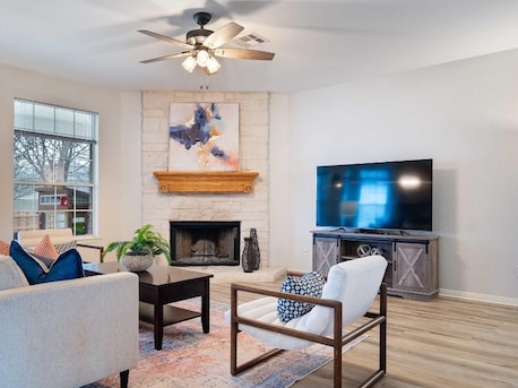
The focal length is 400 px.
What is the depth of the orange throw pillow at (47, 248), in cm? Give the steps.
Edges: (32, 252), (58, 253)
Real size ~ 22.8 cm
Apparent size = sqrt((58 - 32)**2 + (253 - 252)**2) = 26 px
Distance = focal length * real size / apparent size = 400 * 22.8 / 26 = 350.8 cm
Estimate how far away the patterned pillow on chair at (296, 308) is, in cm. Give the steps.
Edges: (287, 275), (287, 323)
Real size ~ 29.2 cm
Apparent size = 323 - 275 = 48 px
Distance = focal length * real size / apparent size = 400 * 29.2 / 48 = 243.3 cm
